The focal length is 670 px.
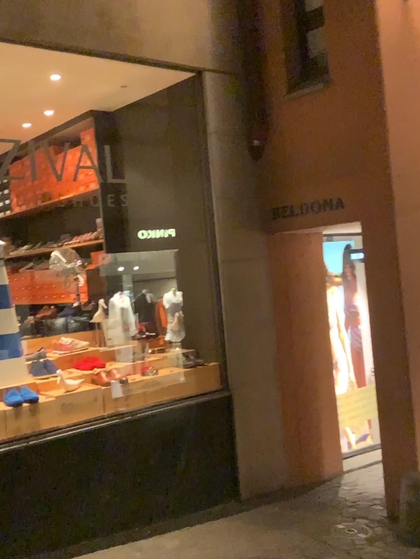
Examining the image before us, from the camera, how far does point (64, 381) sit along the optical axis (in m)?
4.63

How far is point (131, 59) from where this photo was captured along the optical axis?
472 cm

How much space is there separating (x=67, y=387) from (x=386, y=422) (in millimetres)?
2254

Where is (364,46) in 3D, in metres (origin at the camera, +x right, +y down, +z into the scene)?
(1.12, -1.69, 4.80)

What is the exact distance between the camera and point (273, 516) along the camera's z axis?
482 centimetres

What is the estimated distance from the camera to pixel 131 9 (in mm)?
4777

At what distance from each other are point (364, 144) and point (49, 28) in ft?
7.57

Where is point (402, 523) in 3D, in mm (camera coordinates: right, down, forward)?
(1269, 1605, 4463)

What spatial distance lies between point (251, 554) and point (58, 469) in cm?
132

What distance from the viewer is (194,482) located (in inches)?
197

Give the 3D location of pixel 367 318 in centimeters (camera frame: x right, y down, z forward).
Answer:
(114, 28, 485)

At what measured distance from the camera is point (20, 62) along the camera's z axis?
4.50 metres

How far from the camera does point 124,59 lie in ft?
15.4

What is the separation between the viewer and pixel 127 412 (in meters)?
4.72

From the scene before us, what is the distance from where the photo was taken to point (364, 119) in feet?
15.6
